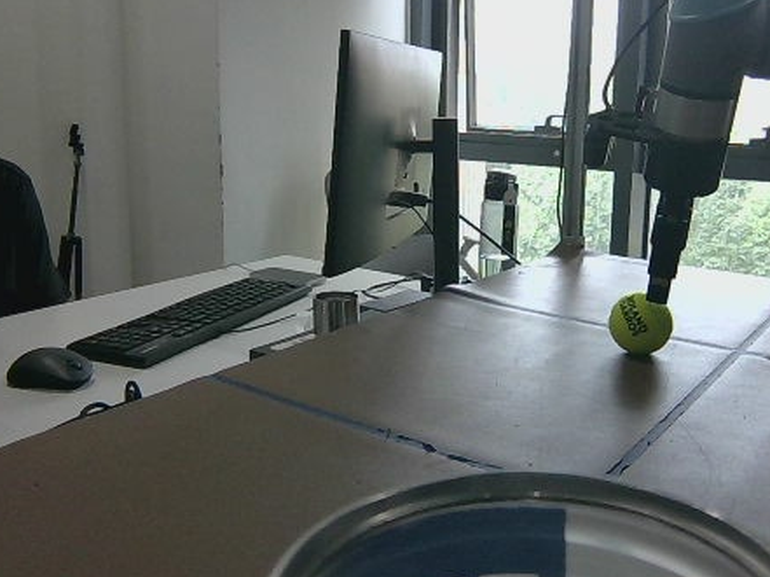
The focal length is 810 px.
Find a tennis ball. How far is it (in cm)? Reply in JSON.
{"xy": [638, 320], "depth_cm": 86.6}
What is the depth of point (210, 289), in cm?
154.4
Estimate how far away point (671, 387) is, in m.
0.788
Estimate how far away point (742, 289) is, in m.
1.199
